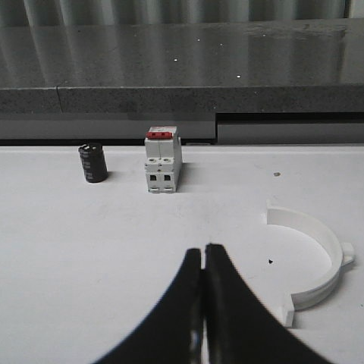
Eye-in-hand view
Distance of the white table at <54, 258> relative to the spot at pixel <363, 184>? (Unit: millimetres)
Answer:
366 mm
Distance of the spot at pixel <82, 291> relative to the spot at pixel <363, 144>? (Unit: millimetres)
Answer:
439 mm
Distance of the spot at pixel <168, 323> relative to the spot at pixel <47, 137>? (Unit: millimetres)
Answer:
586 mm
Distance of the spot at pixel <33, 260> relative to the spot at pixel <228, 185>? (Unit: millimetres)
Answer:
237 mm
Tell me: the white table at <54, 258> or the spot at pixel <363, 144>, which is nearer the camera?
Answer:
the white table at <54, 258>
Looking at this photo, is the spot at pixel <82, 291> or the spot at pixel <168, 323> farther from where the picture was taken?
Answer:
the spot at pixel <82, 291>
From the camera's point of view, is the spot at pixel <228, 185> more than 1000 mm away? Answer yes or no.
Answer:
no
